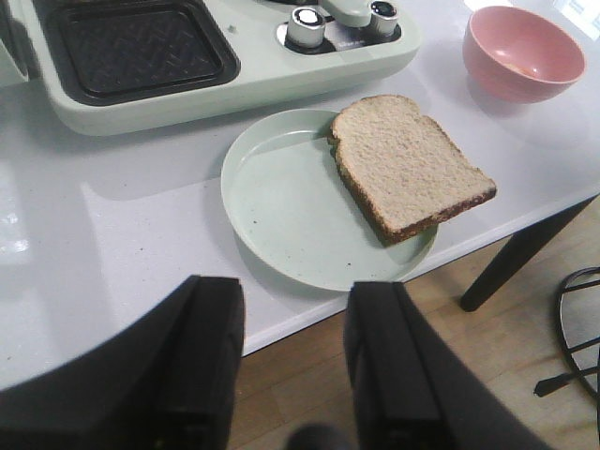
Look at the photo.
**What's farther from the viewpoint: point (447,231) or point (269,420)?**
Point (269,420)

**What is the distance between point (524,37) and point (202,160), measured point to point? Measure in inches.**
Roughly 16.4 inches

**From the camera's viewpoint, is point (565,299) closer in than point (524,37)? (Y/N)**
N

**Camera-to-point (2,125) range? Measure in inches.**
Roughly 15.0 inches

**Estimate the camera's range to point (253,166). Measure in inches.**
Roughly 15.8 inches

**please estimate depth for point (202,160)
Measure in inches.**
Roughly 15.8 inches

